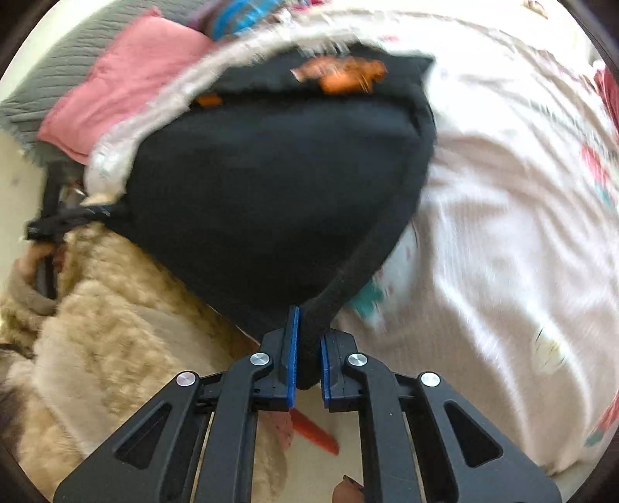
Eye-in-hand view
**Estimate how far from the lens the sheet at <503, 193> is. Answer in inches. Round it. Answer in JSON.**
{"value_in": 5}

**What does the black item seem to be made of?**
It seems to be made of soft fabric.

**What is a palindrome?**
It is a word or phrase that reads the same forwards and backwards.

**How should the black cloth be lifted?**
Grip an edge firmly and lift slowly

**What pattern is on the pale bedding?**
Scattered colorful printed motifs

